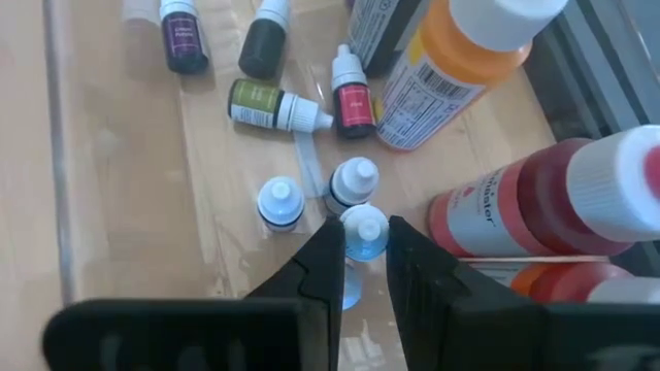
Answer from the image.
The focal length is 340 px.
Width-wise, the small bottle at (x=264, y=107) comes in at 0.017 metres.
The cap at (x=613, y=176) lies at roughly 0.080 metres from the camera.
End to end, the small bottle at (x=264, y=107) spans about 0.050 metres.
